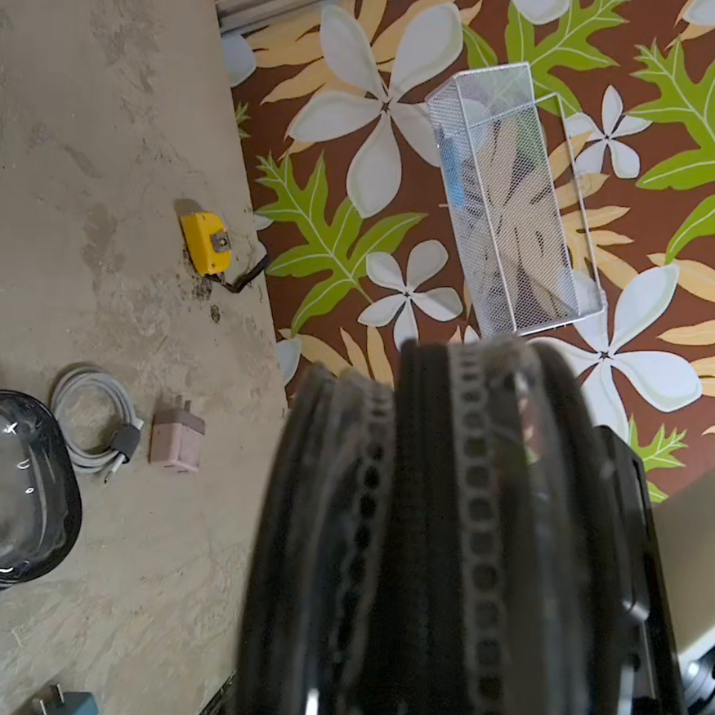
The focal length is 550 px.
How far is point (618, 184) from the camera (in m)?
0.671
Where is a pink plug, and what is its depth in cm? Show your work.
Position in the image: (178, 439)
Edge pixels: (170, 468), (183, 399)
Apparent size = √((183 - 170)² + (468 - 399)²) = 70 px
Actual size ≈ 6.0 cm
Distance = focal length · actual size / apparent size = 550 · 6.0 / 70 = 47.1 cm
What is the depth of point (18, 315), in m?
0.360
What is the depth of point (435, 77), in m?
0.711
